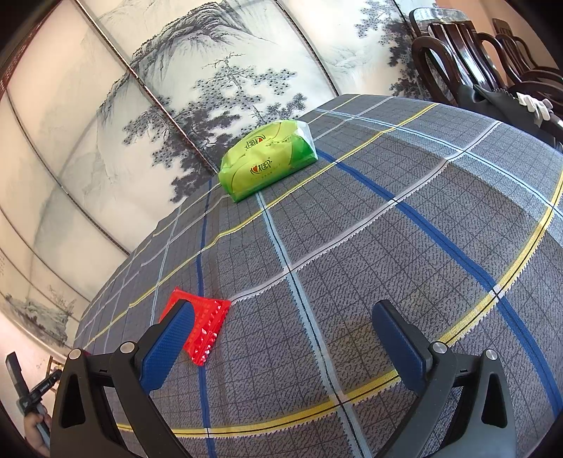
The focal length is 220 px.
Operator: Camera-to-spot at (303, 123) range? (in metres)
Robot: 0.281
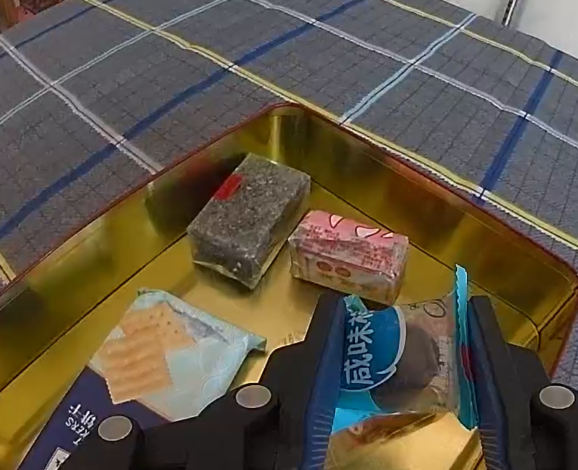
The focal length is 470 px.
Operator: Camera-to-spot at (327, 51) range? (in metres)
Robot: 0.367
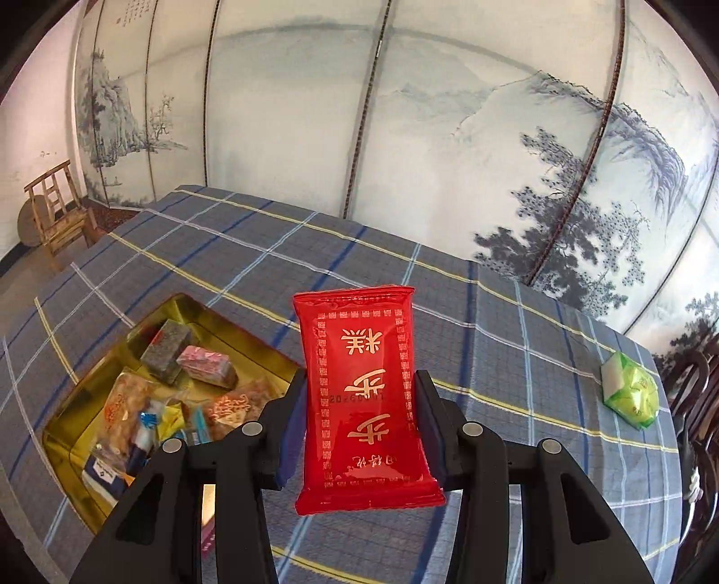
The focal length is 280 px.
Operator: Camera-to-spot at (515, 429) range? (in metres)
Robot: 0.257
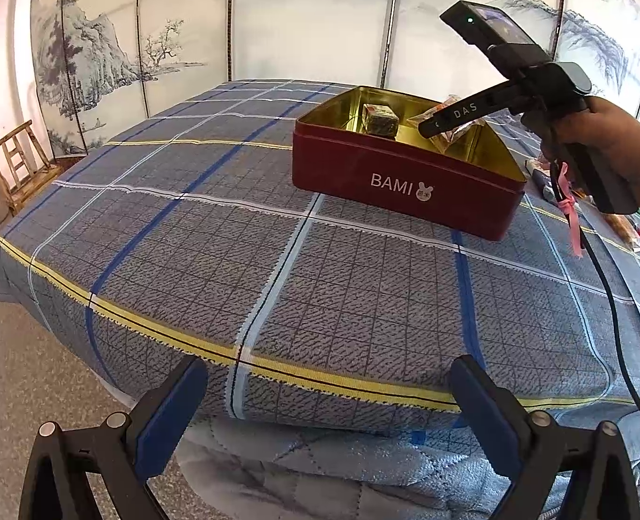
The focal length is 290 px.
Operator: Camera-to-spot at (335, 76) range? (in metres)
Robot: 0.756
